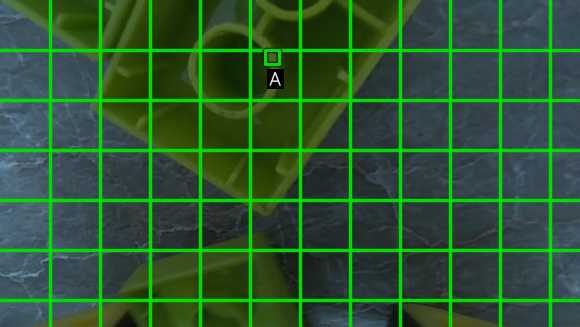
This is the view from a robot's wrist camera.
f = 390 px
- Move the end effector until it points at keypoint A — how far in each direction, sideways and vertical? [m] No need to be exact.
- 0.00 metres to the right, then 0.06 metres up
